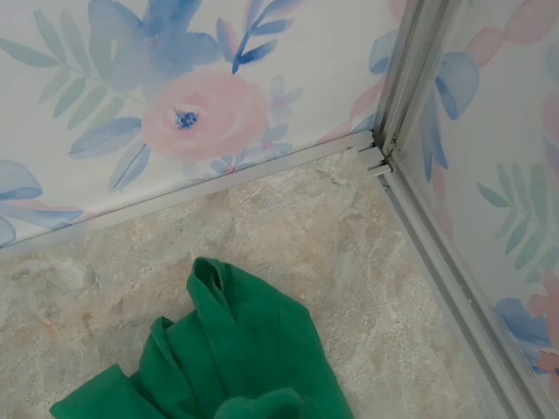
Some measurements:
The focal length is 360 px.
Can you tell how far point (539, 271) is from the camera?
=> 358 millimeters
is point (120, 59) behind point (150, 209) depth-wise
Answer yes or no.
=> no
Using depth, how far is point (539, 271) from point (120, 59)?
=> 427 millimeters
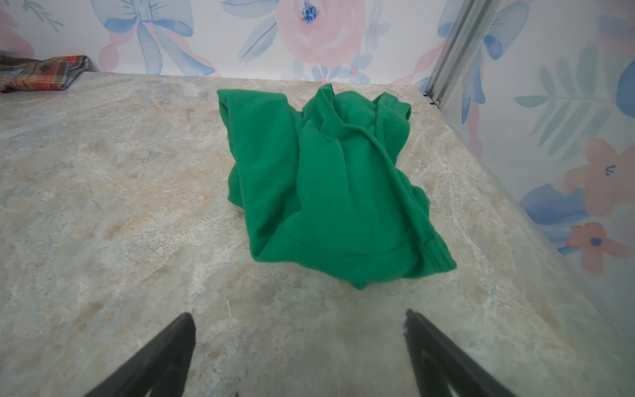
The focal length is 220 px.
Can you tell how far point (186, 324) is from the camera?
=> 86 millimeters
is point (440, 322) behind point (220, 69) depth-wise
Answer yes or no.
=> no
Using depth, how far is point (262, 39) from point (220, 69)?
=> 92 millimeters
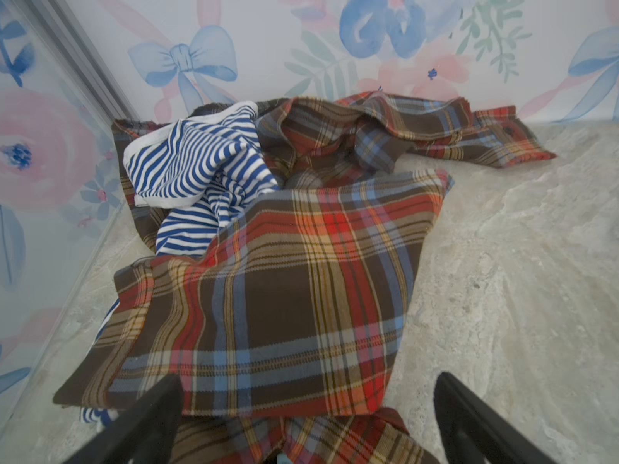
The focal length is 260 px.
Can you tell how far point (390, 60) is from the camera?
=> 339 millimeters
is point (102, 126) behind point (449, 268) depth-wise
Answer yes or no.
=> yes
Using depth, how far is point (449, 268) from point (398, 231)?
=> 105 millimeters
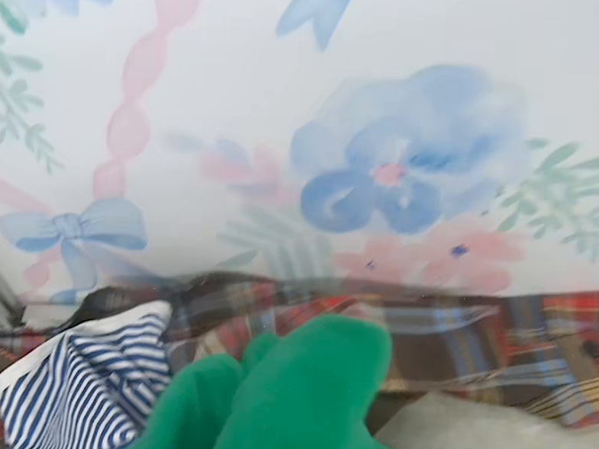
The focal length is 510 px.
Can you tell how far point (344, 227) is from the camera?
=> 436 millimeters
is point (395, 161) behind point (108, 437) depth-wise
Answer yes or no.
=> yes
Using depth, how far is point (46, 202) from point (108, 437)?
=> 201 millimeters
